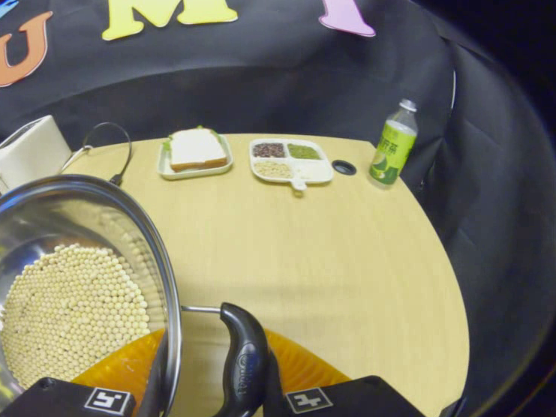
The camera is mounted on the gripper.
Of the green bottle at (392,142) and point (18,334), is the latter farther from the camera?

No

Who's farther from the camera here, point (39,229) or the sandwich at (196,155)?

The sandwich at (196,155)

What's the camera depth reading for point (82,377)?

48 mm

